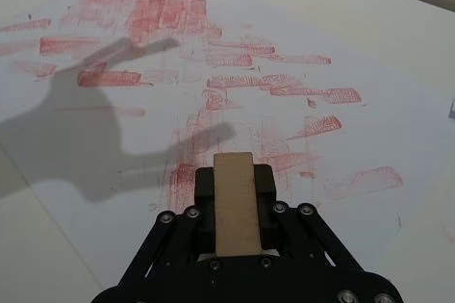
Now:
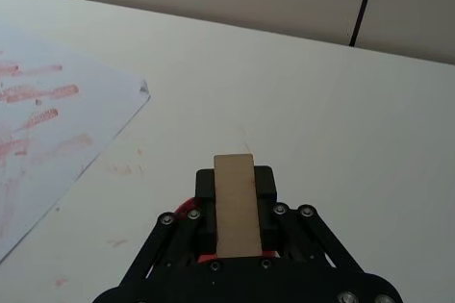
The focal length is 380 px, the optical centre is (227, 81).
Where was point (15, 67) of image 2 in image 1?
[271, 49]
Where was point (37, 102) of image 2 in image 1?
[310, 103]
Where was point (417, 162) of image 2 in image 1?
out of view
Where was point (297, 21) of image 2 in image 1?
out of view
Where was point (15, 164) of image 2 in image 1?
[302, 189]
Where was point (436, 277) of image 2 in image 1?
out of view
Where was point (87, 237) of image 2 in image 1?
out of view
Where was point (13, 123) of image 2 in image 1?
[286, 127]
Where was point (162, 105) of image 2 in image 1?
out of view
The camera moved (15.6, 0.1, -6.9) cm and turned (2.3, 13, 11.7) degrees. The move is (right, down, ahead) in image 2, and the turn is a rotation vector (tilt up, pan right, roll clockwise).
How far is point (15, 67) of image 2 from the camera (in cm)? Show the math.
Match in image 1: (271, 49)
Lens distortion: small
With the camera's turn undone = (271, 49) rotated by (-2.3, -13, -11.7) degrees = (179, 65)
Parallax in x = 179 - 15 = 164 px
Pixels from centre = 179 - 227 = -48 px
Depth = (focal length · move right - pixels from centre · move ahead) / parallax = (380 · 15.6 - (-48) · (-6.9)) / 164 = (5928 - 331.2) / 164 = 5596.8 / 164 = 34.1 cm
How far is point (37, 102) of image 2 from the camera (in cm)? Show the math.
Match in image 1: (310, 103)
Lens distortion: small
With the camera's turn undone = (310, 103) rotated by (-2.3, -13, -11.7) degrees = (227, 109)
Parallax in x = 227 - 37 = 190 px
Pixels from centre = 227 - 227 = 0 px
Depth = (focal length · move right - pixels from centre · move ahead) / parallax = (380 · 15.6 - 0 · (-6.9)) / 190 = (5928 - 0) / 190 = 5928 / 190 = 31.2 cm
